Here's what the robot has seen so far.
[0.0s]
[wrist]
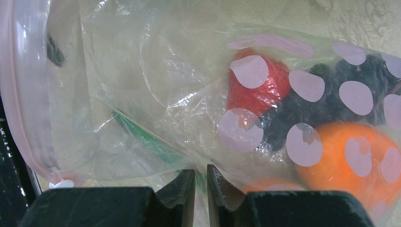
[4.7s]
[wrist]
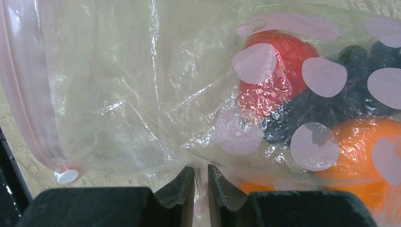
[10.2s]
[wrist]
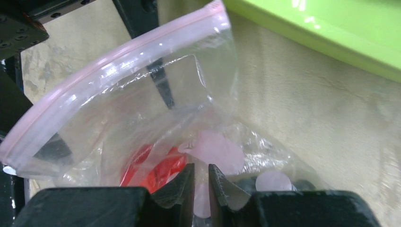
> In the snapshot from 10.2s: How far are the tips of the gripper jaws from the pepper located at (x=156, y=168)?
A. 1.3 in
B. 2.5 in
B.
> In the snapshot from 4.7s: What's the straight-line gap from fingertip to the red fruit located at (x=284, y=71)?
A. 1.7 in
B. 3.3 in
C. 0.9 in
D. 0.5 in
B.
